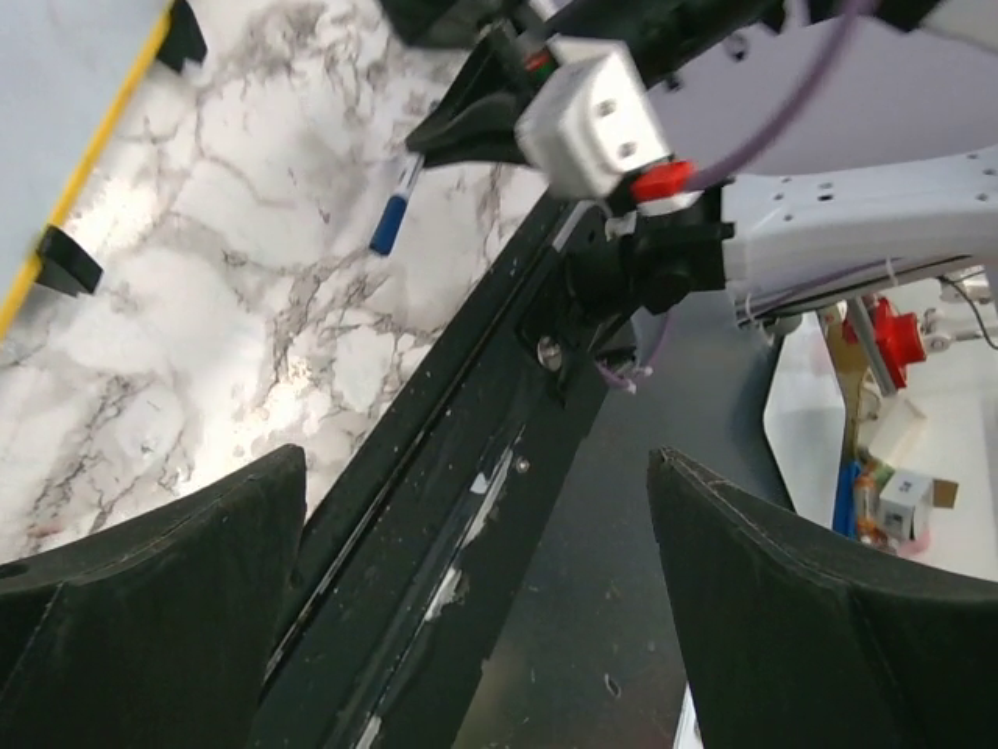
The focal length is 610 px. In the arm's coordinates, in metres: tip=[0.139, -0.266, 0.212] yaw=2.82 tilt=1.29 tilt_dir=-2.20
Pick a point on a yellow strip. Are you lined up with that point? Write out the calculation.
Yellow strip: pixel (28, 272)
Where the gripper would land if lowered vertically: (178, 509)
Gap right in the picture ~ -0.078 m
Gap up in the picture ~ 0.082 m
Picture right, in the arm's axes = (cos(yaw), sin(yaw)) = (cos(2.82), sin(2.82)) = (-0.949, 0.316)
Picture up, in the arm's axes = (-sin(yaw), cos(yaw)) = (-0.316, -0.949)
Move = gap right * picture right + gap up * picture up = -0.078 * (-0.949, 0.316) + 0.082 * (-0.316, -0.949) = (0.048, -0.102) m
Target = tip + move = (0.139, -0.266) + (0.048, -0.102) = (0.187, -0.368) m
Distance to move = sqrt(0.048**2 + (-0.102)**2) = 0.113 m
Lined up (within 0.02 m)? 0.113 >= 0.02, so no
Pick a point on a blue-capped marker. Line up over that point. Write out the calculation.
Blue-capped marker: pixel (382, 241)
Where the gripper would land if lowered vertically: (178, 509)
Gap right in the picture ~ 0.064 m
Gap up in the picture ~ 0.141 m
Picture right, in the arm's axes = (cos(yaw), sin(yaw)) = (cos(2.82), sin(2.82)) = (-0.949, 0.316)
Picture up, in the arm's axes = (-sin(yaw), cos(yaw)) = (-0.316, -0.949)
Move = gap right * picture right + gap up * picture up = 0.064 * (-0.949, 0.316) + 0.141 * (-0.316, -0.949) = (-0.105, -0.114) m
Target = tip + move = (0.139, -0.266) + (-0.105, -0.114) = (0.034, -0.380) m
Distance to move = sqrt((-0.105)**2 + (-0.114)**2) = 0.155 m
Already lined up (within 0.02 m)? 0.155 >= 0.02, so no
